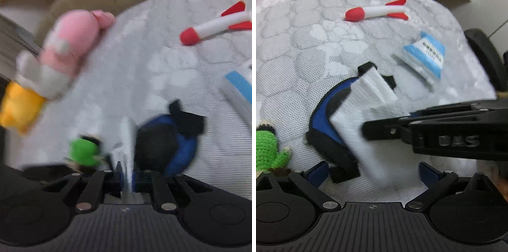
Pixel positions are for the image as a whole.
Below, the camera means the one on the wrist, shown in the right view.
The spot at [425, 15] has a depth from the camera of 0.362 m.
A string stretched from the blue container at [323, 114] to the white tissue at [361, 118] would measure 0.050 m.
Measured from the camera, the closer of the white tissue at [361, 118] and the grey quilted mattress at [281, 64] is the white tissue.
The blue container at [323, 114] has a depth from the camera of 0.161 m.
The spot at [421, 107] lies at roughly 0.235 m from the camera.
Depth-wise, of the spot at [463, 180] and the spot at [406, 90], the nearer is the spot at [463, 180].
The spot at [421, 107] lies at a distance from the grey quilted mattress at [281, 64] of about 0.239 m.
